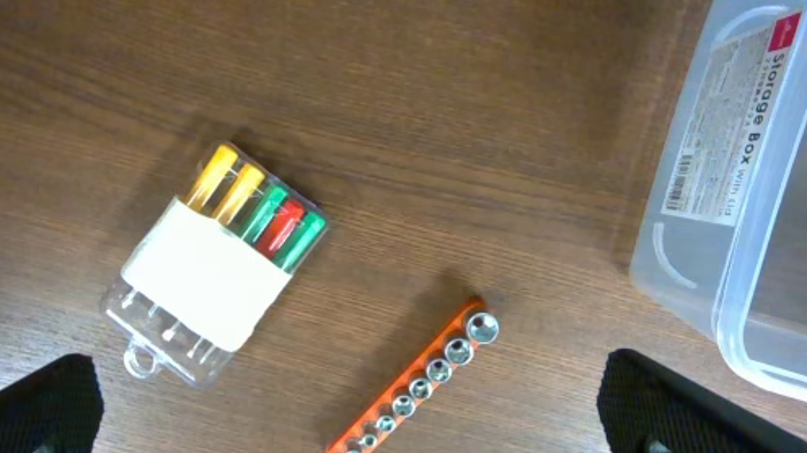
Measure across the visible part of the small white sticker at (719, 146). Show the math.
Actual span ~ 7.9 cm
Endpoints: (697, 219), (757, 29)
Span in pixels = sqrt((757 - 697)**2 + (219 - 29)**2) = 199 px
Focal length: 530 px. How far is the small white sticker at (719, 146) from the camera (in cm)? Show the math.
Distance = focal length * actual span / span in pixels = 530 * 7.9 / 199 = 21.0 cm
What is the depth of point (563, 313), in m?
0.276
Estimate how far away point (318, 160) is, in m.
0.279
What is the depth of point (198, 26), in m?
0.280
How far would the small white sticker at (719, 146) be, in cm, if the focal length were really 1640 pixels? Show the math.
Distance = focal length * actual span / span in pixels = 1640 * 7.9 / 199 = 65.1 cm
